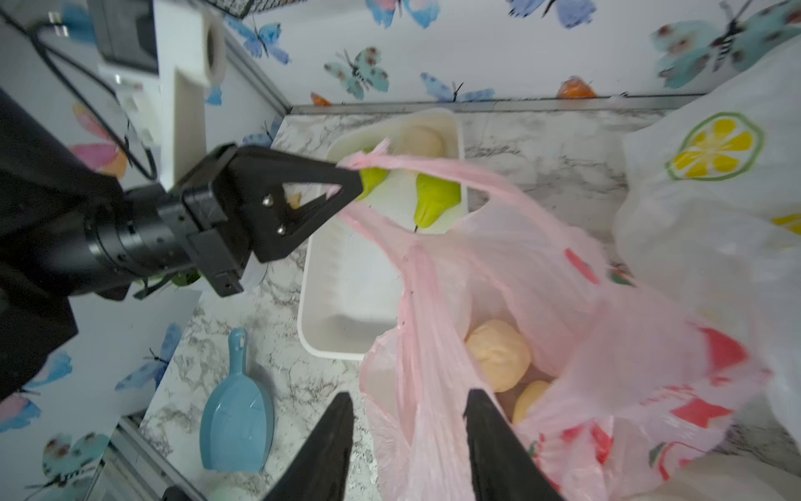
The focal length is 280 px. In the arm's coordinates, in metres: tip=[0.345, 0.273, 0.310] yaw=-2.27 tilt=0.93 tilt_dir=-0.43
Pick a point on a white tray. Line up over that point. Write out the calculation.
White tray: pixel (351, 280)
Going straight down, the gripper lands at: (484, 390)
Error right in the image ≈ -0.197 m
Error up in the image ≈ 0.153 m
Image right, in the arm's axes = (cos(yaw), sin(yaw)) = (cos(-2.27), sin(-2.27)) = (-0.644, -0.765)
Image up, in the arm's axes = (-sin(yaw), cos(yaw)) = (0.765, -0.644)
Move = error right × image right + error up × image up = -0.197 × (-0.644, -0.765) + 0.153 × (0.765, -0.644) = (0.244, 0.052) m
Goal = tip + move = (0.345, 0.273) + (0.244, 0.052) = (0.589, 0.325) m
Length of the move = √(0.244² + 0.052²) = 0.249 m
Lined up before the move (within 0.02 m)? 0.249 ≥ 0.02, so no
